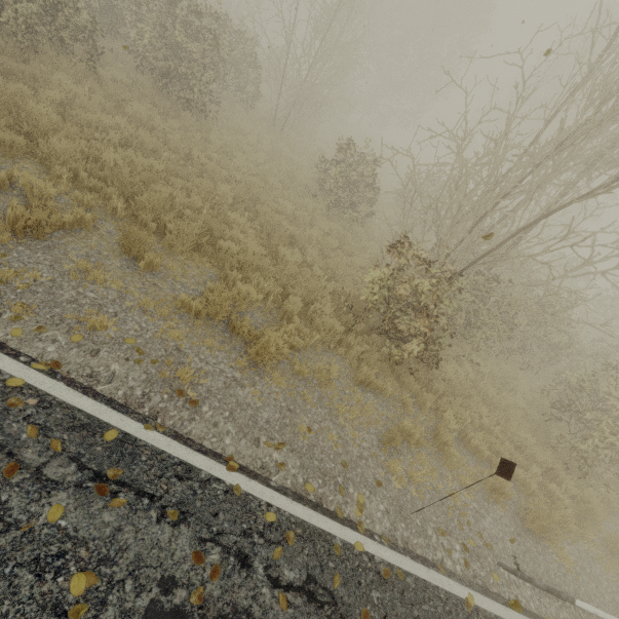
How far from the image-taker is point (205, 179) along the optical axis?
30.0ft

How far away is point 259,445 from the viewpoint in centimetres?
460

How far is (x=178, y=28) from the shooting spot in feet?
34.7

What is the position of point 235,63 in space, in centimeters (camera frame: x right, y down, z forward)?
(-349, -1162, 1576)

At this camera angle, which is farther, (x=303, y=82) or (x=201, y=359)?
(x=303, y=82)

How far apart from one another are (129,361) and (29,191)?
3.32 m

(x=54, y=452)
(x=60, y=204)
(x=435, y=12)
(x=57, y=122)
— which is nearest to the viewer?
(x=54, y=452)

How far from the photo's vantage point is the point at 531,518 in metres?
6.27

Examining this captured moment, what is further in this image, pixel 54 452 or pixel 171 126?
pixel 171 126

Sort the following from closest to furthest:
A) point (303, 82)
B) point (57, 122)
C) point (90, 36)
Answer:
point (57, 122) < point (90, 36) < point (303, 82)

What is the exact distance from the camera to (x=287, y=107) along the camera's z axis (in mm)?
16572

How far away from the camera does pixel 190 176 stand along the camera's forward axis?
899 cm

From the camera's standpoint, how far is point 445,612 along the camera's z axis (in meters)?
4.14

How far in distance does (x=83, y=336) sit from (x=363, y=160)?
1045cm

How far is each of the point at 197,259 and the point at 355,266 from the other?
5326mm

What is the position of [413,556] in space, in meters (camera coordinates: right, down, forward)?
(1.45, 3.45, 4.51)

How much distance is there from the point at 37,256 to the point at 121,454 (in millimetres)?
3405

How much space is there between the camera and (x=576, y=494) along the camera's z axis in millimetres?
7604

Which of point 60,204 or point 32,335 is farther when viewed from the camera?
point 60,204

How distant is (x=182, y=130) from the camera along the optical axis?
10924 millimetres

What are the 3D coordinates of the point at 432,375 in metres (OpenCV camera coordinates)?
(3.18, 1.70, 8.46)

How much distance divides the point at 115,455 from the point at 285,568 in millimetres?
2225

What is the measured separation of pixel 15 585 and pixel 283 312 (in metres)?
5.12
